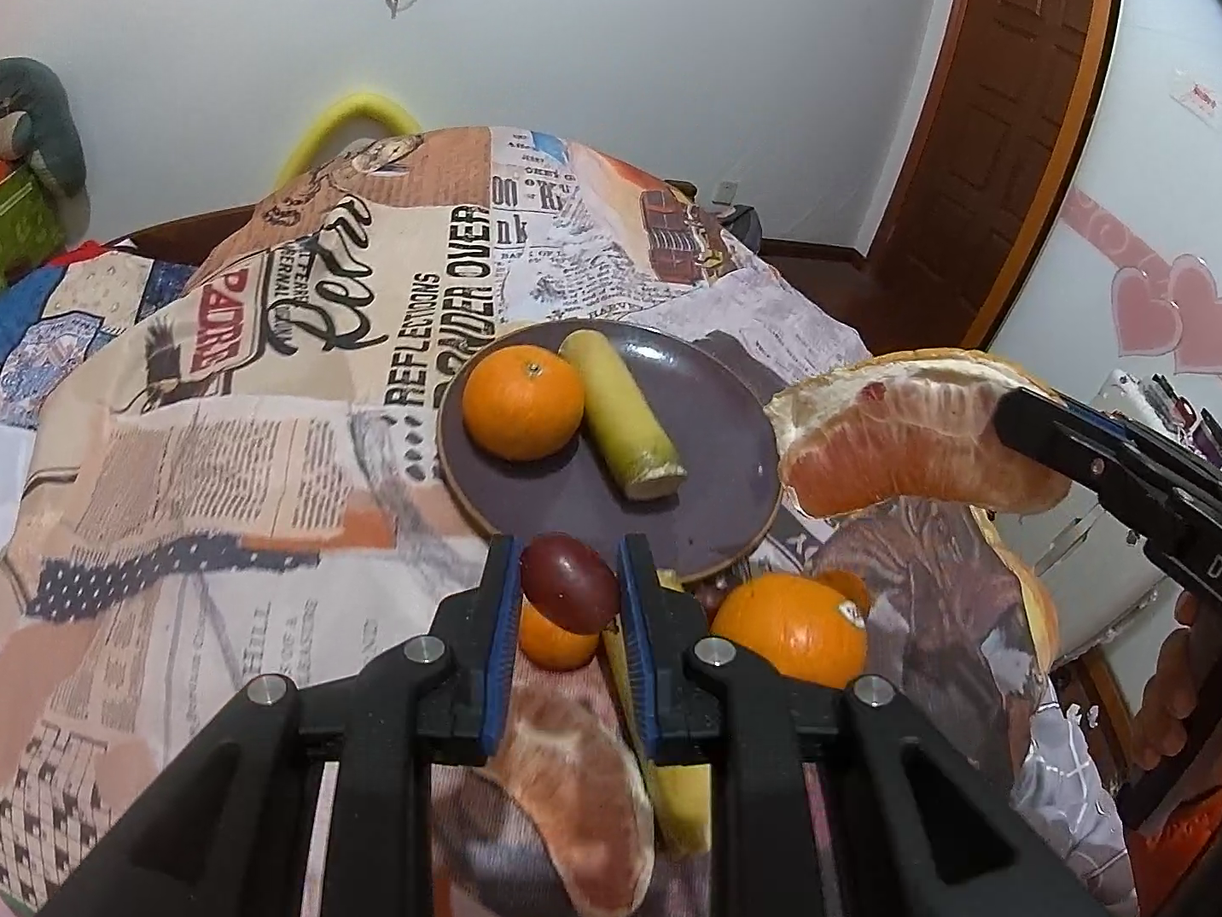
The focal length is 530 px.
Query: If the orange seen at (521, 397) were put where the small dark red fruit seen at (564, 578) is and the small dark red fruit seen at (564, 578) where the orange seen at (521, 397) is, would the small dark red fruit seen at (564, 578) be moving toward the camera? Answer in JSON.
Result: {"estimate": "no"}
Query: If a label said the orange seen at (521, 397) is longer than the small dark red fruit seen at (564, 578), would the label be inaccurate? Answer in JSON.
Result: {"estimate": "no"}
